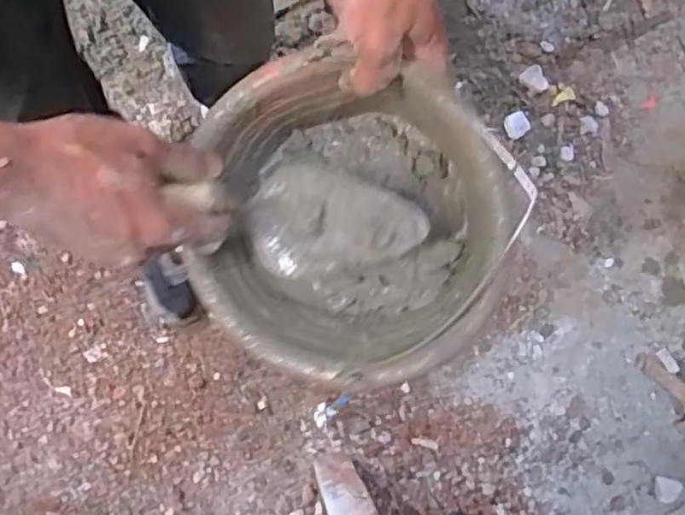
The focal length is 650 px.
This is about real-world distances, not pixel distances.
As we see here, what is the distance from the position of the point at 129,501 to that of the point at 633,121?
110.9cm

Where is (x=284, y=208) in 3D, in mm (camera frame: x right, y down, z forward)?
(-42, -38, 509)

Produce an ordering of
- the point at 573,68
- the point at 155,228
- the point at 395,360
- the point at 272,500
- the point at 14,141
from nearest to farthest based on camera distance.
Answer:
the point at 14,141 → the point at 155,228 → the point at 395,360 → the point at 272,500 → the point at 573,68

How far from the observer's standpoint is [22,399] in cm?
114.5

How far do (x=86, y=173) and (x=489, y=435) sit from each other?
889 millimetres

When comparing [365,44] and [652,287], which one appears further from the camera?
[652,287]

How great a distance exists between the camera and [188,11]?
2.271ft

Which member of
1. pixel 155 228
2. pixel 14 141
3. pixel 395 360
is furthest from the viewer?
pixel 395 360

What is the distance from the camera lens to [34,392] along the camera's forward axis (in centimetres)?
114.5

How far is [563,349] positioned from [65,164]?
946 mm

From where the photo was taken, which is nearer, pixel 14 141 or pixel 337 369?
pixel 14 141

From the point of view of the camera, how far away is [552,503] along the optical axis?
3.482 feet

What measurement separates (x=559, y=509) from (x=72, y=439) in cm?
80.5

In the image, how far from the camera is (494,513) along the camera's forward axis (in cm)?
105.3

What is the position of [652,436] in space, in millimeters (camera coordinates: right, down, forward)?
(525, 302, 1068)

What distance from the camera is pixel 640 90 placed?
3.904ft

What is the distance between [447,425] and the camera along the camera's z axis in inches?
43.63

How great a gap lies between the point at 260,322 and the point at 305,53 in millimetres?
210

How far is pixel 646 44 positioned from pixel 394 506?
966mm

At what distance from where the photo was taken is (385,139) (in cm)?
56.8

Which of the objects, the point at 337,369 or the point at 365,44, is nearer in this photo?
the point at 365,44

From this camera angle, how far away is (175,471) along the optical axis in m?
1.10

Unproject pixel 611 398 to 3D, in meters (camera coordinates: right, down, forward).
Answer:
(0.469, 0.244, 1.101)
